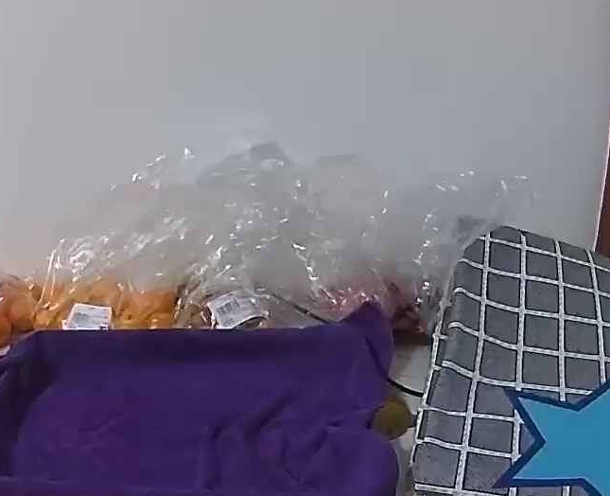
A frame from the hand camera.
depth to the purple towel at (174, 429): 46 cm
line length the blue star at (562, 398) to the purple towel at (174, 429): 33 cm
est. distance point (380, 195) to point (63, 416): 35 cm
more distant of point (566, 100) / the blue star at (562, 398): point (566, 100)
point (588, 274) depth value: 56 cm
